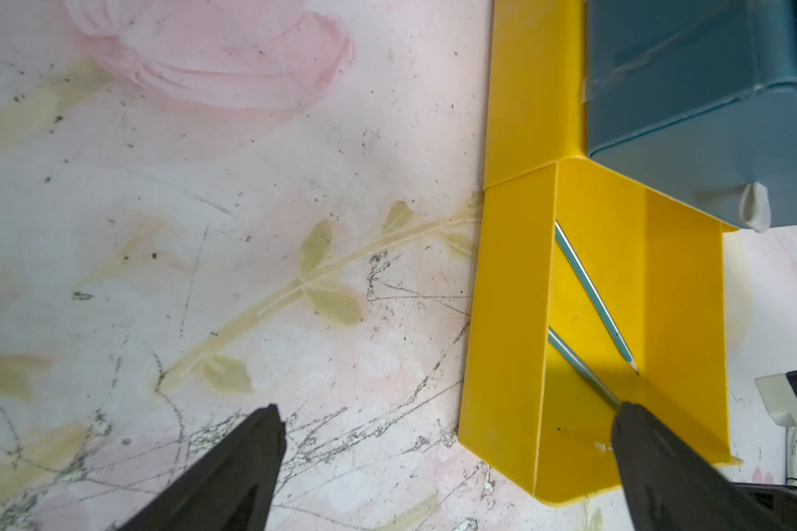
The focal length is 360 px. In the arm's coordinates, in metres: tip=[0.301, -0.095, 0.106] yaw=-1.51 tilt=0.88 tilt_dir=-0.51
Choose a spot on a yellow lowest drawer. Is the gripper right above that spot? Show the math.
Yellow lowest drawer: pixel (535, 418)
Spot straight below the gripper: (345, 381)
Gap right in the image ~ 0.064 m
Gap up in the image ~ -0.012 m
Image right, in the arm's axes = (cos(yaw), sin(yaw)) = (cos(-1.51), sin(-1.51)) = (0.061, -0.998)
Image up, in the arm's axes = (-sin(yaw), cos(yaw)) = (0.998, 0.061)
Move = gap right * image right + gap up * image up = 0.064 * (0.061, -0.998) + (-0.012) * (0.998, 0.061) = (-0.008, -0.065) m
Goal = tip + move = (0.301, -0.095) + (-0.008, -0.065) = (0.293, -0.160) m
Distance to move = sqrt((-0.008)**2 + (-0.065)**2) = 0.065 m
Lined up (within 0.02 m)? 0.065 >= 0.02, so no
